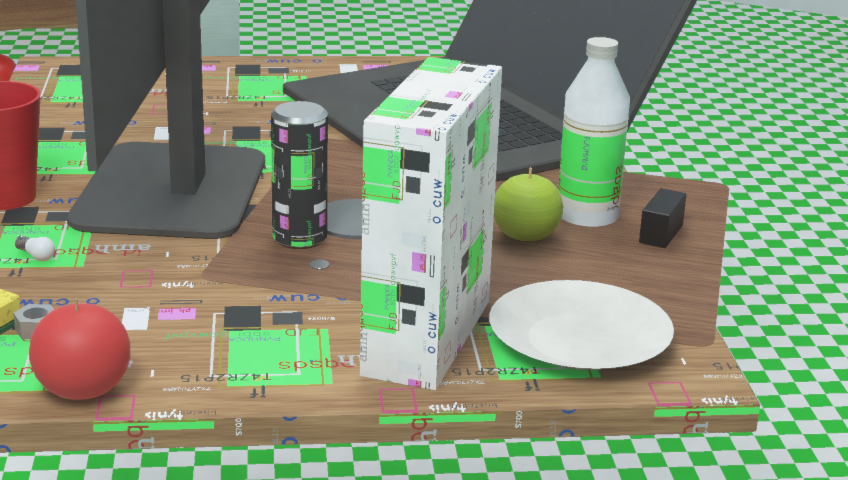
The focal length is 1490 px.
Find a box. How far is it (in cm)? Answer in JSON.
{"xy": [427, 219], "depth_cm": 113.5}
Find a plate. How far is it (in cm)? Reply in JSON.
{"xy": [581, 324], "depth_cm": 129.8}
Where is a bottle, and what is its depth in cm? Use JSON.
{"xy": [594, 139], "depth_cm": 145.4}
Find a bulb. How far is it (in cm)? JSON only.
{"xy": [36, 247], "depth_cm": 137.2}
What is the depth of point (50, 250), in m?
1.376
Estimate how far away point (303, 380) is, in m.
1.206
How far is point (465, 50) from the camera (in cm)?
190.2
